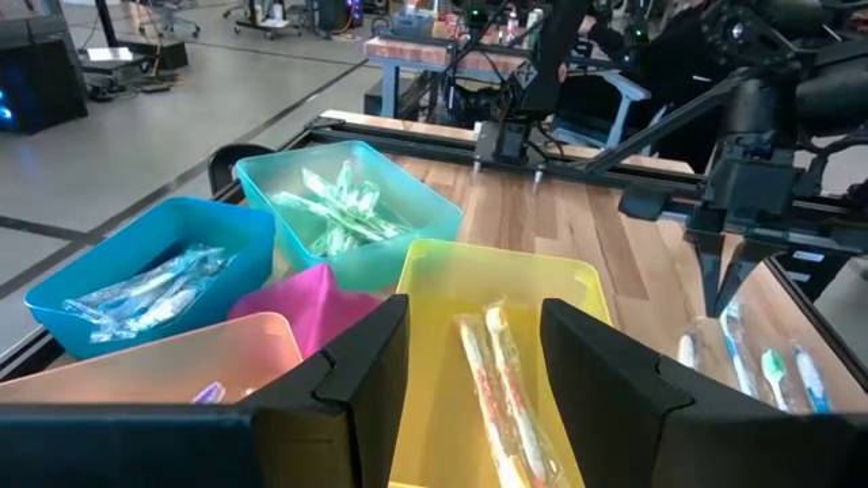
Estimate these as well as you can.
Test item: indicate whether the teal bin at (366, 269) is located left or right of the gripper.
left
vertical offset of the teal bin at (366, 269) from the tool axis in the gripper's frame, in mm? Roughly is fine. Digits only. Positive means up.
-118
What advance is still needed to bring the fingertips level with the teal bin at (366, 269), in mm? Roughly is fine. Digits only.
316
